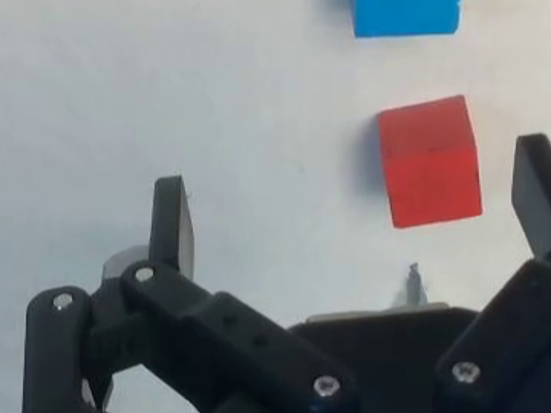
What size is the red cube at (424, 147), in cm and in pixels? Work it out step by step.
Real size ≈ 6.7 cm
Edges: (416, 105), (439, 222)
Size in pixels = √((439 − 416)² + (222 − 105)²) = 119 px
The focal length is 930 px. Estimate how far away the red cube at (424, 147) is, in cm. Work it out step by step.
Distance = focal length × real size ÷ size in pixels = 930 × 6.7 ÷ 119 = 52.4 cm
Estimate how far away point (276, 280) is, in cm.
62.1
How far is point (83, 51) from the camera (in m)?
0.515
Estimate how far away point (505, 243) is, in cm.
59.2
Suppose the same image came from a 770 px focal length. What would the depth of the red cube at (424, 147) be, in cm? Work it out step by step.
Distance = focal length × real size ÷ size in pixels = 770 × 6.7 ÷ 119 = 43.4 cm
